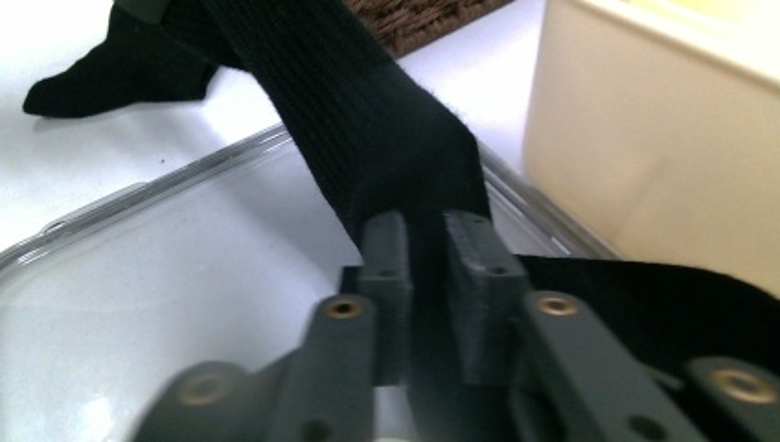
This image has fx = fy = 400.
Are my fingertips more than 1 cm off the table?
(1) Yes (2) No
1

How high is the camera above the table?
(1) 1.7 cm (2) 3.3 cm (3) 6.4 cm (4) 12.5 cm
4

